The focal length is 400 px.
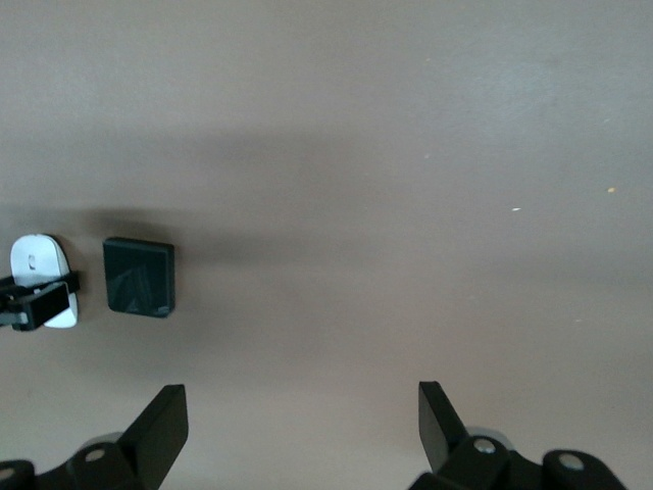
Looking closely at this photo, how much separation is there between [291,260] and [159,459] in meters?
0.290

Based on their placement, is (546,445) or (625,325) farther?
(546,445)

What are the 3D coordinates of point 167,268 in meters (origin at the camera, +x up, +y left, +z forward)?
(-0.023, 0.166, 0.406)

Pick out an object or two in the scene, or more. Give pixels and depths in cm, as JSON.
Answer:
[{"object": "mouse", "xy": [38, 266], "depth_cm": 42.3}]

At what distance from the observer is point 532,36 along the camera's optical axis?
32.3 centimetres

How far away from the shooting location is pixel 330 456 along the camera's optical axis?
0.488m

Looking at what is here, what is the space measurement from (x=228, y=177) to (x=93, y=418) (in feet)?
1.236

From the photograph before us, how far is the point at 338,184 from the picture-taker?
379mm

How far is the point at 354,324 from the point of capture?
1.396 ft

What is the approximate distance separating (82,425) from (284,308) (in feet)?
1.096

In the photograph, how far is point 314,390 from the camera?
45.8cm

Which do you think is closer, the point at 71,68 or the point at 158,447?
the point at 158,447

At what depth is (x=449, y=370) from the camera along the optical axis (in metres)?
0.431

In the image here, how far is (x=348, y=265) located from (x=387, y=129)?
139 mm

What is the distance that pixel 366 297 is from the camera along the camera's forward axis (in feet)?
1.358

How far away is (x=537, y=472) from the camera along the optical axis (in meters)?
0.100

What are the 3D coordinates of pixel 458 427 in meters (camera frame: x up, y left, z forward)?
(-0.053, -0.038, 0.116)

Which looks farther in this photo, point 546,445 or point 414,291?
point 546,445
